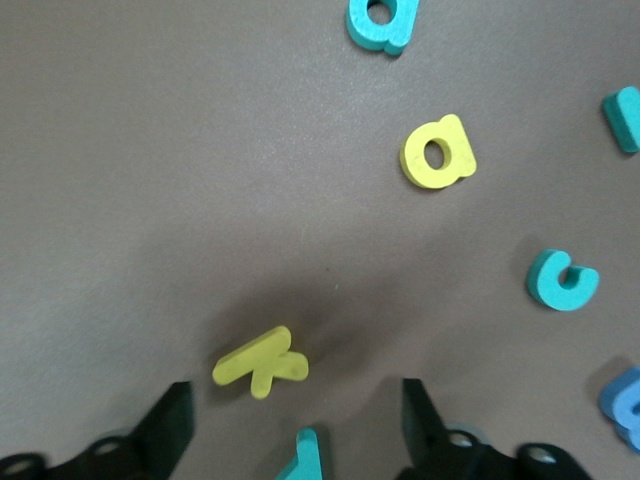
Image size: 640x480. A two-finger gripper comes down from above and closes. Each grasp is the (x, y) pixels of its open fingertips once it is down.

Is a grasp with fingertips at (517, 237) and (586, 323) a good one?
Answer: Yes

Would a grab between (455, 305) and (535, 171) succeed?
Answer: No

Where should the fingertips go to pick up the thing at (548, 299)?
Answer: [[536, 330], [575, 227]]

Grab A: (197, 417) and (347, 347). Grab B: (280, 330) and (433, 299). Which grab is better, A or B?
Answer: A

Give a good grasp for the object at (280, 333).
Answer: [[241, 316], [282, 408]]

